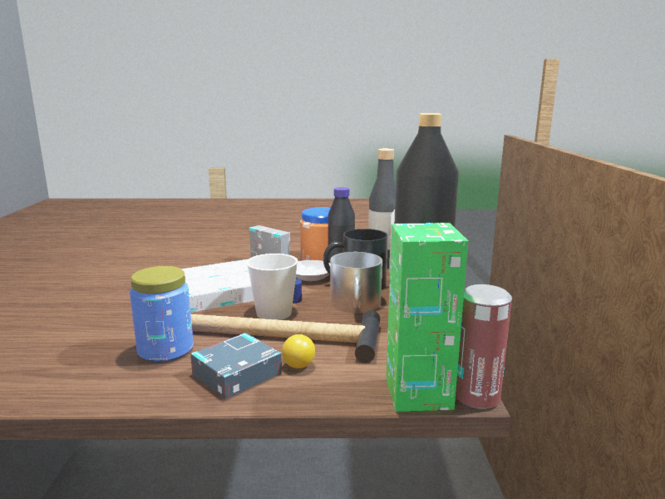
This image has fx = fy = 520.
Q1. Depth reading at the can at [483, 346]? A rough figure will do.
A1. 22 inches

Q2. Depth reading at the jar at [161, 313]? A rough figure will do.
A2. 26 inches

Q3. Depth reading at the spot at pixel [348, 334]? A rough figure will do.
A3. 29 inches

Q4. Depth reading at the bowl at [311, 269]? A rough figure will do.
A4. 40 inches

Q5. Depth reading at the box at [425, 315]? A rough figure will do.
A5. 22 inches

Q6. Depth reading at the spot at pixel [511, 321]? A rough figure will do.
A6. 62 inches

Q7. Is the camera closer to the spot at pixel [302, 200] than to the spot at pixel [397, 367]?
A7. No

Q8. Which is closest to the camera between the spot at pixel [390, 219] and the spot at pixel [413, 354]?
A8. The spot at pixel [413, 354]

